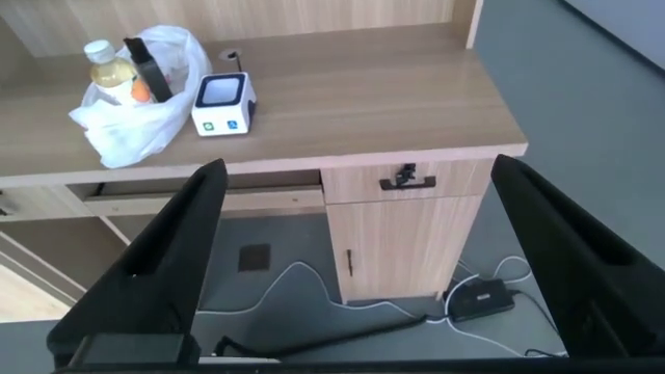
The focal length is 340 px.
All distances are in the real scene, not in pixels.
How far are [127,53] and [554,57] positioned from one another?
2.23 metres

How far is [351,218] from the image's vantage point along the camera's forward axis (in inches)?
28.99

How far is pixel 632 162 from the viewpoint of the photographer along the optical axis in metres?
1.52

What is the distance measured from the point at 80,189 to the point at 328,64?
0.59m

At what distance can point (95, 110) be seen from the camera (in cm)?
57.5

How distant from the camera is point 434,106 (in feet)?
2.14

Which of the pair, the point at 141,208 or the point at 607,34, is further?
the point at 607,34

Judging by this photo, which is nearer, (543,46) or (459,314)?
(459,314)

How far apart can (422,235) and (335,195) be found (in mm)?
257

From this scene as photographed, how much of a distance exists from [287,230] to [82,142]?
0.73m

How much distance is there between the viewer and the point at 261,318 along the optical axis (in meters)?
1.09

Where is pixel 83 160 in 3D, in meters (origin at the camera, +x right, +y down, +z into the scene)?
(-0.470, -0.046, 0.641)

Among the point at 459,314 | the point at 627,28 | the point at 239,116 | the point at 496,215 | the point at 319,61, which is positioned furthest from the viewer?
the point at 627,28

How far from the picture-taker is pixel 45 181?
0.63 metres

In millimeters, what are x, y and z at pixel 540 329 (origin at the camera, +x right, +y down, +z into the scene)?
(659, 459, 1067)

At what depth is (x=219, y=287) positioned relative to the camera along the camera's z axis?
1164 millimetres

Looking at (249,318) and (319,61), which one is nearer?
(319,61)

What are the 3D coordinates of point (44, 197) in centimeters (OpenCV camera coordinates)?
(-59.1, 2.8, 69.4)

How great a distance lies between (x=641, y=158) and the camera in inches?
60.09

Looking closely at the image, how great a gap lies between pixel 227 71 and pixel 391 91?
39.0 cm

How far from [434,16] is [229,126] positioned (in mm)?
600

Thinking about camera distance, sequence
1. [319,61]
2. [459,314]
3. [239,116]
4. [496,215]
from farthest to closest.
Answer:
[496,215], [459,314], [319,61], [239,116]

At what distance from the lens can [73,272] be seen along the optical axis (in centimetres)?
98.5
